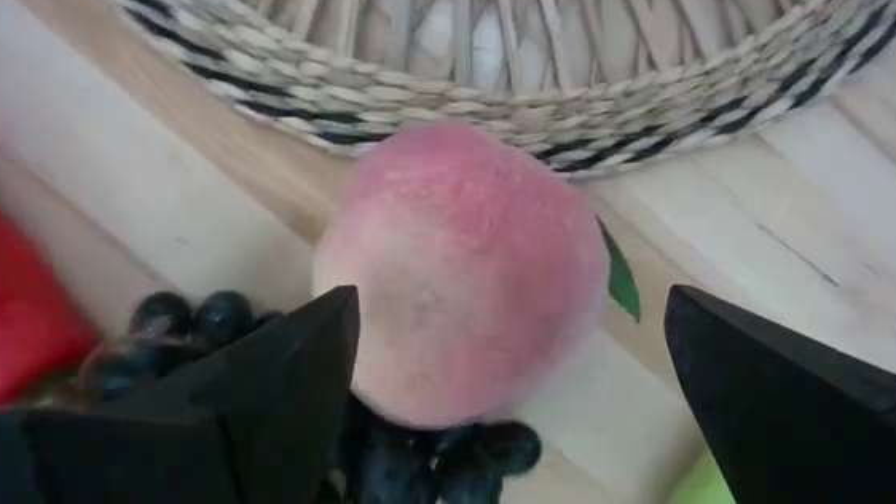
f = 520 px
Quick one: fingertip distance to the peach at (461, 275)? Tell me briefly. Roughly 0.8 in.
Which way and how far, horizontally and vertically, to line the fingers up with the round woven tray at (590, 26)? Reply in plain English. Needs 1.2 in right and 2.2 in up to point at the round woven tray at (590, 26).
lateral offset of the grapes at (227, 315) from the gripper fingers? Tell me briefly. Close to 3.3 in left.
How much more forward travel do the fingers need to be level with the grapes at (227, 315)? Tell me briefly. About 1.7 in, forward only.
